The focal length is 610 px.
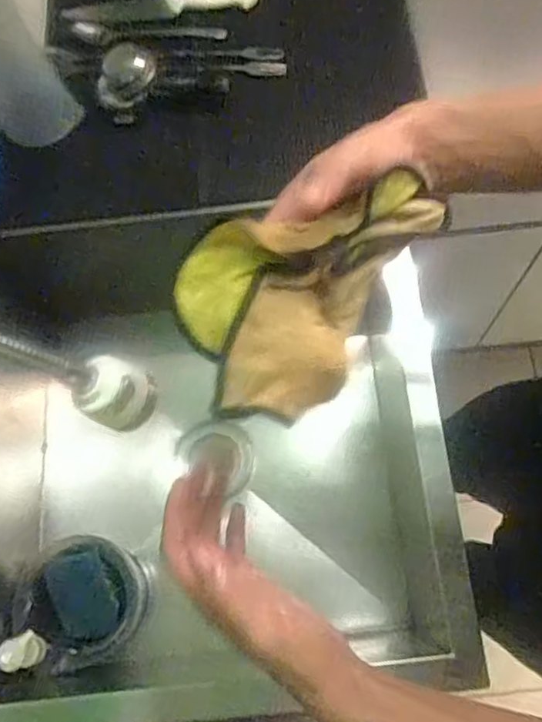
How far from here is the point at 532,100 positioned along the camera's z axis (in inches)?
15.73

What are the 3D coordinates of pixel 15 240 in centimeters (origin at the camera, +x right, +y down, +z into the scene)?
(-32.1, -15.3, 78.7)

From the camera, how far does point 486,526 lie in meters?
0.735

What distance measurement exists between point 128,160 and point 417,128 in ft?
1.707

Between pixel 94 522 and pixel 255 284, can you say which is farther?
pixel 94 522

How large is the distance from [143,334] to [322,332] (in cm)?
57.7

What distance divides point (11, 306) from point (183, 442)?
12.16 inches

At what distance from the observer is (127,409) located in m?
0.460

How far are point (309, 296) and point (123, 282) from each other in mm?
513

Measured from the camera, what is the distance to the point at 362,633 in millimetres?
817

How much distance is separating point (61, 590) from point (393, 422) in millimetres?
556

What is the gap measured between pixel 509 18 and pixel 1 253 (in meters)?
0.803

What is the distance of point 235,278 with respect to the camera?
0.383 meters

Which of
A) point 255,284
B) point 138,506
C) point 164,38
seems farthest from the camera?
point 138,506

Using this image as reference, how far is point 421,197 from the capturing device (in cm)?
40.3

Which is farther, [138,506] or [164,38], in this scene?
[138,506]

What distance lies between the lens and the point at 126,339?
3.074 ft

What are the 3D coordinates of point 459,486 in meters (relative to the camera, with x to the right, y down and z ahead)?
(0.238, 0.157, 0.769)

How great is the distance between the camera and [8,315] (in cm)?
88.2

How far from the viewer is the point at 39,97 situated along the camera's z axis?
766 millimetres

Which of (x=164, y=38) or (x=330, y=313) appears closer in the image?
(x=330, y=313)

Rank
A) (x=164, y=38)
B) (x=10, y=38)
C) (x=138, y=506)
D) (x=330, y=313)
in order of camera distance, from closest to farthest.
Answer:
(x=330, y=313) → (x=10, y=38) → (x=164, y=38) → (x=138, y=506)

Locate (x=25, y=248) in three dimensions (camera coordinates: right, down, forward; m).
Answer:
(-0.313, -0.145, 0.799)
